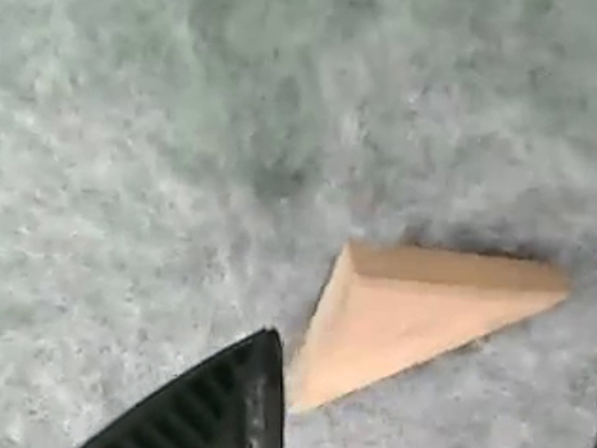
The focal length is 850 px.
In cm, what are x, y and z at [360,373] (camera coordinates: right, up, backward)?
(1.0, -2.4, -13.5)

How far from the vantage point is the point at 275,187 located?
129mm

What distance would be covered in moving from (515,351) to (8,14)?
9.3 centimetres

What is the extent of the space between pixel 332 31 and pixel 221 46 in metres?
0.016

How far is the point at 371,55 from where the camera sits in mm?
119

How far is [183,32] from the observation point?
0.120m

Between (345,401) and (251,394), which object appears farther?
(345,401)

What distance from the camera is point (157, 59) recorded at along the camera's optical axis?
0.402 feet

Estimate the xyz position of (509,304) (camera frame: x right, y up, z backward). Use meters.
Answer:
(0.031, -0.012, -0.126)

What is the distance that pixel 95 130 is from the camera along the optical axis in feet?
0.420

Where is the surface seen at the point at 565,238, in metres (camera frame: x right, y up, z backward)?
(0.040, -0.002, -0.128)

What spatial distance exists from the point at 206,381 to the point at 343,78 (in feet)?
0.151

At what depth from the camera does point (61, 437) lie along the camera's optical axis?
0.507 feet

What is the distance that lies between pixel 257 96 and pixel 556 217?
0.048 meters

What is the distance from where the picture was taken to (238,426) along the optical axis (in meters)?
0.113

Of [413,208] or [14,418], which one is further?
[14,418]

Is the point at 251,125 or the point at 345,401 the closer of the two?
the point at 251,125

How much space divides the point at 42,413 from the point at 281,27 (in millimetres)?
81

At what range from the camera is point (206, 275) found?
137 mm

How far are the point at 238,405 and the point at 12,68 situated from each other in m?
0.059

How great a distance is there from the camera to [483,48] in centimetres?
11.7
